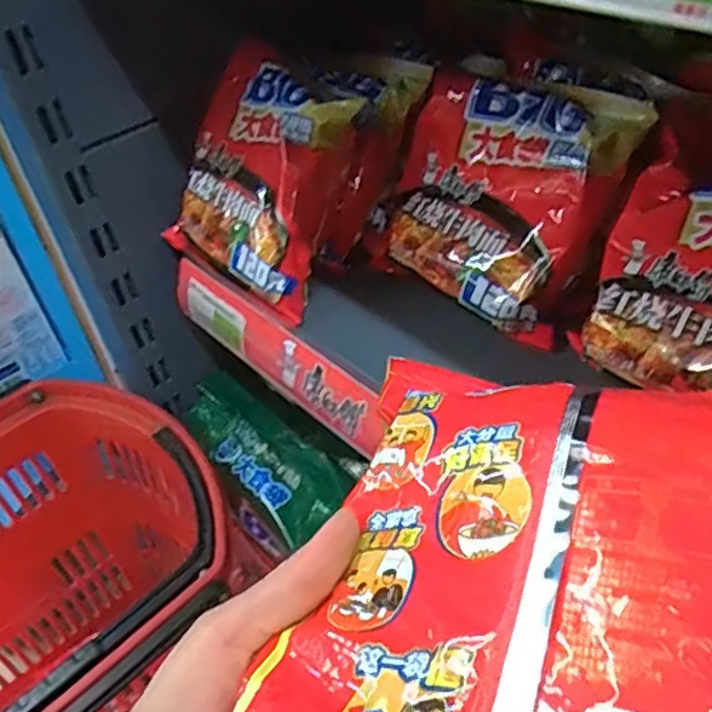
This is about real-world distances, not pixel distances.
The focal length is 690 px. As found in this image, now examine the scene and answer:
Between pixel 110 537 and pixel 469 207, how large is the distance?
555mm

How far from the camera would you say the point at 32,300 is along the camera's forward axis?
66.2cm

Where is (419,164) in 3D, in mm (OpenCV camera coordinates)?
(45, -136, 493)

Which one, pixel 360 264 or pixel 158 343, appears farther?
pixel 158 343

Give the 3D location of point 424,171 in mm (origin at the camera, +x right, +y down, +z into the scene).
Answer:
(48, -130, 489)

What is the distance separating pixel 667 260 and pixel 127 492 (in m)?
0.592

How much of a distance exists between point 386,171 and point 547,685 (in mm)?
422

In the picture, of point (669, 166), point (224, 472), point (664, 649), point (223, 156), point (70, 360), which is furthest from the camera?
point (70, 360)

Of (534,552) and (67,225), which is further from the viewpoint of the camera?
(67,225)

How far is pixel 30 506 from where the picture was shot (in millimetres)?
706

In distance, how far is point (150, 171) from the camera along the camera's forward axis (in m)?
0.542

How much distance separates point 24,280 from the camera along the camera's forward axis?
25.45 inches

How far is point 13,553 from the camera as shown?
71.1cm

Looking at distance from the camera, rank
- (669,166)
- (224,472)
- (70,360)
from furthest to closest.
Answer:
(70,360), (224,472), (669,166)

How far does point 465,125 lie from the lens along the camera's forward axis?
46.1 cm

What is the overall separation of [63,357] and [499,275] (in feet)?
1.584

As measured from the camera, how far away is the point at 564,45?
0.468 metres

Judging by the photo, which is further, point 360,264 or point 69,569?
point 69,569

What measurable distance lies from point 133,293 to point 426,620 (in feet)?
1.526

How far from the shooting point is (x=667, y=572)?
6.86 inches

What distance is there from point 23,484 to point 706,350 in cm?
62.1

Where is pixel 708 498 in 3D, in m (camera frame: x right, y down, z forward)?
(0.093, 0.038, 0.183)

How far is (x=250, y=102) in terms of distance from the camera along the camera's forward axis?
19.89 inches
